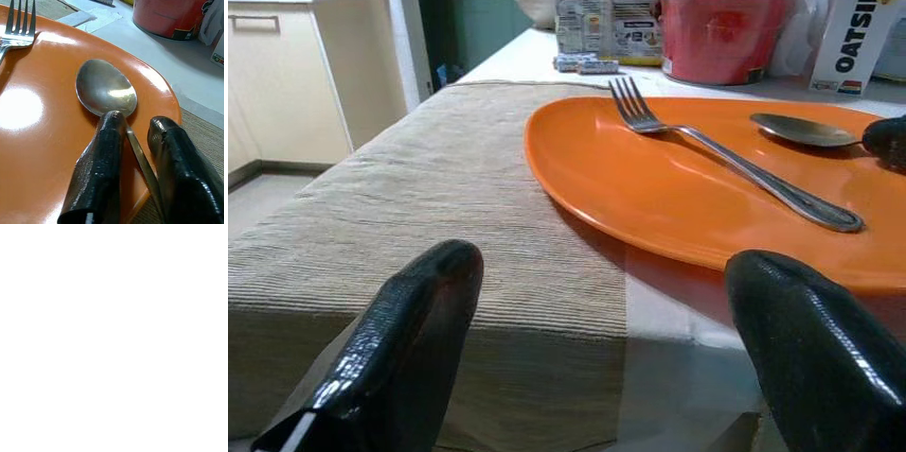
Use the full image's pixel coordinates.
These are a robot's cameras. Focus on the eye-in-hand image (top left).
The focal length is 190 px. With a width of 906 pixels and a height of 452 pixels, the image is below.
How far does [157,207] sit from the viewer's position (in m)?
0.080

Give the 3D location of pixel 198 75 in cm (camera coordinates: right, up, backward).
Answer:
(9.2, 4.0, -19.6)

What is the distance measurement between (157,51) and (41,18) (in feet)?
0.427

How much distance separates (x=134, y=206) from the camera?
8.3cm

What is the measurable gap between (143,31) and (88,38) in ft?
0.330

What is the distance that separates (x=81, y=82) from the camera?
14.0 centimetres

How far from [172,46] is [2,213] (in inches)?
9.25

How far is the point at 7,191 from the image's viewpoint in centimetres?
8.8

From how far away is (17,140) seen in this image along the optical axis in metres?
0.106

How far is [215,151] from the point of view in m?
0.124

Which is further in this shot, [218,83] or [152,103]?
[218,83]

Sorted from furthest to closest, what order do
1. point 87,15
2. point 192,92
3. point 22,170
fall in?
point 87,15 > point 192,92 > point 22,170

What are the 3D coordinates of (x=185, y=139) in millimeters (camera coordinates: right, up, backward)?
(29, -11, -73)

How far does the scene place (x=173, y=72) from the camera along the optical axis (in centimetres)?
19.0

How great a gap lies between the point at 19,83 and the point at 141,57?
12.3 cm

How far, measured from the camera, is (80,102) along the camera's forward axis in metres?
0.133

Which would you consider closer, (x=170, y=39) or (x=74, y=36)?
(x=74, y=36)

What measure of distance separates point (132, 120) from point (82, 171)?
0.072 m

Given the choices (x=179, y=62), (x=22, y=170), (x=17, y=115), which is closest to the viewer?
(x=22, y=170)

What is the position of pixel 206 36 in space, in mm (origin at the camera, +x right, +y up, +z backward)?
(115, 92, -223)

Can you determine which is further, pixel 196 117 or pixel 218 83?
pixel 218 83

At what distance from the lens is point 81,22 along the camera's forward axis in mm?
236

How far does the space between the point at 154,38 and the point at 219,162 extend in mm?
182
